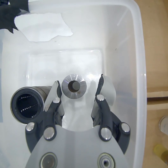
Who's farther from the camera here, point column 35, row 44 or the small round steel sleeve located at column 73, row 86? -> Looks like point column 35, row 44.
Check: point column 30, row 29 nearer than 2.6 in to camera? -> No.
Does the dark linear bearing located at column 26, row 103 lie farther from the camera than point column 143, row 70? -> Yes.
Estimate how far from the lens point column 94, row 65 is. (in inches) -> Roughly 6.4 in from the viewpoint.
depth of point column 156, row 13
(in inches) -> Roughly 6.3 in.
